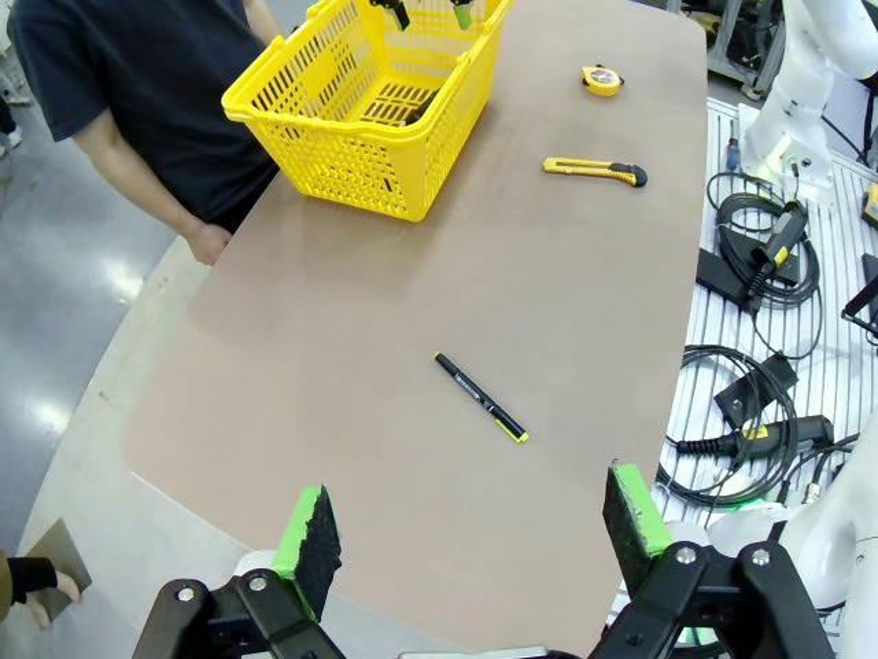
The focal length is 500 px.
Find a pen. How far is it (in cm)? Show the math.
Pixel: (468, 385)
Edge pixels: (437, 353), (524, 440)
Apparent size = sqrt((524 - 437)**2 + (440 - 353)**2) = 123 px
Real size ~ 13.2 cm
Depth = focal length * real size / apparent size = 500 * 13.2 / 123 = 53.7 cm
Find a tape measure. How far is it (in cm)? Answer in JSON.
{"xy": [601, 81], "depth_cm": 69.9}
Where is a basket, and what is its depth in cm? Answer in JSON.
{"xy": [331, 95], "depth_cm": 65.2}
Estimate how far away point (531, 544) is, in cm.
45.1
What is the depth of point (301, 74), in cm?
57.9
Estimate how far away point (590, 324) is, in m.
0.545
